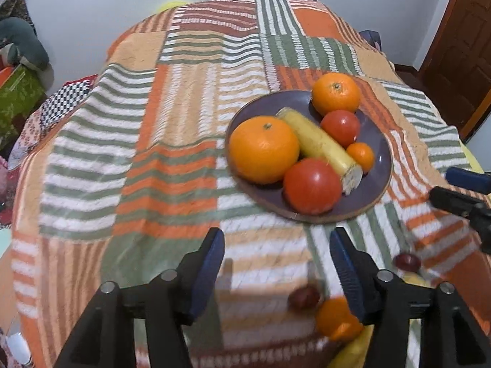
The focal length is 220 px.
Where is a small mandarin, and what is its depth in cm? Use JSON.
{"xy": [361, 155], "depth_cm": 22.0}
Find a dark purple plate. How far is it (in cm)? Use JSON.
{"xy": [381, 158], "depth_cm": 24.3}
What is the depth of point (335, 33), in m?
0.468
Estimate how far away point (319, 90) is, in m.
0.259
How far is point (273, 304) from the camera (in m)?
0.153
